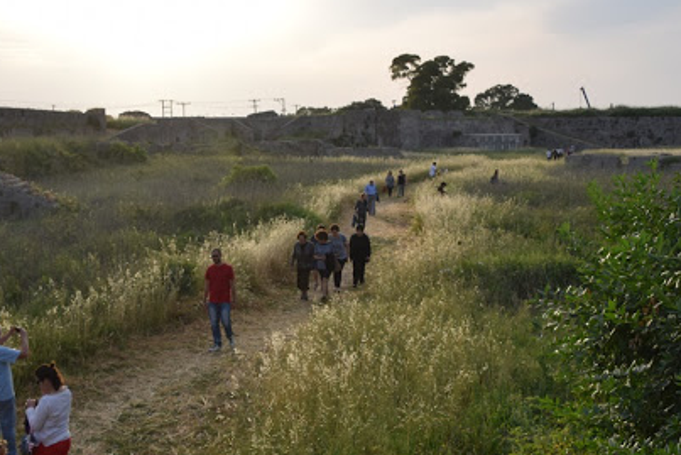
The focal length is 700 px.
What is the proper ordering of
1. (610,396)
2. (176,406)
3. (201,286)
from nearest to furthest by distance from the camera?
(610,396) < (176,406) < (201,286)

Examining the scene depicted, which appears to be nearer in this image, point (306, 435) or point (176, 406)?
point (306, 435)

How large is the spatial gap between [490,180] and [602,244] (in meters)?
23.2

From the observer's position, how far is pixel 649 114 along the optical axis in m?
58.5

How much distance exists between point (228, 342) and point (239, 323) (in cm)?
101

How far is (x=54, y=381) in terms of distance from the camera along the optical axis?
529cm

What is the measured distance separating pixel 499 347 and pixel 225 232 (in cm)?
971

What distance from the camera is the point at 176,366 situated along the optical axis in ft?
30.4

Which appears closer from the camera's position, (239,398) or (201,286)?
(239,398)

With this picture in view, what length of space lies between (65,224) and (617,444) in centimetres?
1552

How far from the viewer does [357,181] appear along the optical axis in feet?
90.6

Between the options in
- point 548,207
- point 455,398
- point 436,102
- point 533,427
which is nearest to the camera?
point 533,427

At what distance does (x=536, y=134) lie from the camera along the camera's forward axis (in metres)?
60.2

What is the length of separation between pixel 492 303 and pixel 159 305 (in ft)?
17.0

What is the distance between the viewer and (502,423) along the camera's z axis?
611 cm

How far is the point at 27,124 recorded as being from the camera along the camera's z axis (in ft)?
125

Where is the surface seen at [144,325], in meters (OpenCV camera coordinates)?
(-3.01, 1.50, 10.49)

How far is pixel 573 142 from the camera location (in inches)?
2303

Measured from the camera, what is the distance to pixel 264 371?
327 inches

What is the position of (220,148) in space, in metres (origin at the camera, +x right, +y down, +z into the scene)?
(-7.92, -5.20, 45.99)

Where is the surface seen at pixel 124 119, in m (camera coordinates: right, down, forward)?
(-16.03, -7.99, 51.34)

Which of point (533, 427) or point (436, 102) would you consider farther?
point (436, 102)

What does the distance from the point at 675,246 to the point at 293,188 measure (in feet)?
69.9
